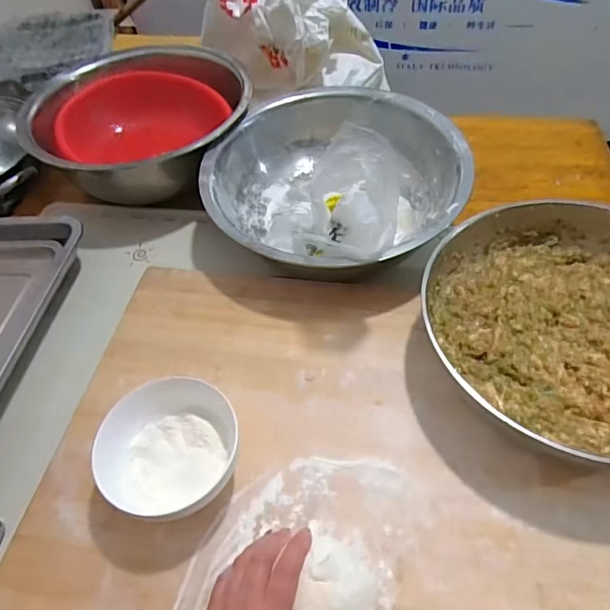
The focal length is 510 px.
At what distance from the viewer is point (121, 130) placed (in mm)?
828

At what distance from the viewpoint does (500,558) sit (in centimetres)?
43.0

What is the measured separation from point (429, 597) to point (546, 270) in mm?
367

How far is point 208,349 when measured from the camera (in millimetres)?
584

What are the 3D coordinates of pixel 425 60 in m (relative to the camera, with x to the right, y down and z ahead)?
(0.347, -0.708, 1.468)

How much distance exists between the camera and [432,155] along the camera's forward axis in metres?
0.703

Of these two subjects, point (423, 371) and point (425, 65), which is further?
point (425, 65)

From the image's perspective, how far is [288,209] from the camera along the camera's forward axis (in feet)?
2.444

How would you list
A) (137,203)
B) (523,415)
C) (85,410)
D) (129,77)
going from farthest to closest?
1. (129,77)
2. (137,203)
3. (85,410)
4. (523,415)

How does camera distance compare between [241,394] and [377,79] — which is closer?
[241,394]

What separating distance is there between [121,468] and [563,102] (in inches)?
61.21

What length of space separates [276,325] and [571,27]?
1.302 metres

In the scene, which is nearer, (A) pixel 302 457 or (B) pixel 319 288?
(A) pixel 302 457

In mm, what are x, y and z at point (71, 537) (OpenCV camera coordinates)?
(-215, 214, 464)

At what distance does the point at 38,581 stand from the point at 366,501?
0.299 meters

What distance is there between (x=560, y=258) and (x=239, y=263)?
1.281 feet

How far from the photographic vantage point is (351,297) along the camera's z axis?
0.620 m

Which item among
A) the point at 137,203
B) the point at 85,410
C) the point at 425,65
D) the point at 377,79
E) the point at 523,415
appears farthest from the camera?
the point at 425,65

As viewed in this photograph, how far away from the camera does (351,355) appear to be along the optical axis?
0.564 meters

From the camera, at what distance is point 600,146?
2.626 ft

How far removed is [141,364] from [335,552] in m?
0.297

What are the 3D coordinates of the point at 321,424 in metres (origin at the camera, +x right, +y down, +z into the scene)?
(0.016, 0.121, 0.513)

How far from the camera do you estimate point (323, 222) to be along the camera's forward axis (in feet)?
1.879
